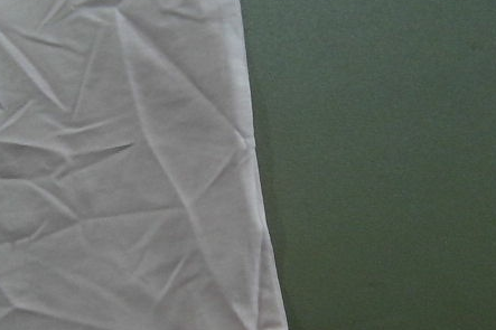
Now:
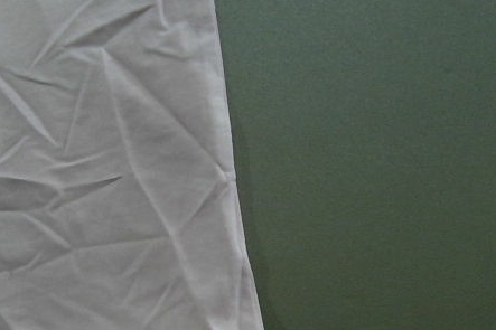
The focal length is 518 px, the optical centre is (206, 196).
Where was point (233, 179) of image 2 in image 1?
[253, 147]
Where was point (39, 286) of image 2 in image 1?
[43, 259]
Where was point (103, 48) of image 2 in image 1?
[116, 9]
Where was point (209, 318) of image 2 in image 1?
[226, 294]
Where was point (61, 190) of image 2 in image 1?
[68, 157]
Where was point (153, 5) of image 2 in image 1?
out of view
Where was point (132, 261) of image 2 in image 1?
[144, 233]
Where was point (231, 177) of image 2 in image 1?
[251, 144]
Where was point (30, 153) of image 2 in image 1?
[37, 118]
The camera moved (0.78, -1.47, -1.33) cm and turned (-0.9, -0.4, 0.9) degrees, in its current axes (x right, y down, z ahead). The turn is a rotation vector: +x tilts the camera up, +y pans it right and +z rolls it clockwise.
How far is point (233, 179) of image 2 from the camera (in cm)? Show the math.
Match in image 1: (253, 147)
Lens distortion: small
With the camera's turn undone = (253, 147) rotated by (0.9, 0.4, -0.9) degrees = (256, 138)
Shift in y = 138 - 179 = -41 px
Pixels from centre = 138 - 196 = -58 px
Depth = (focal length * move down - pixels from centre * move ahead) / shift = (518 * (-1.47) - (-58) * (-1.33)) / (-41) = (-761.46 - 77.14) / (-41) = -838.6 / (-41) = 20.5 cm
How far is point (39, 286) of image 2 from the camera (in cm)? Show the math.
Match in image 1: (43, 259)
Lens distortion: small
With the camera's turn undone = (43, 259) rotated by (0.9, 0.4, -0.9) degrees = (48, 253)
Shift in y = 253 - 286 = -33 px
Pixels from centre = 253 - 196 = 57 px
Depth = (focal length * move down - pixels from centre * move ahead) / shift = (518 * (-1.47) - 57 * (-1.33)) / (-33) = (-761.46 - (-75.81)) / (-33) = -685.65 / (-33) = 20.8 cm
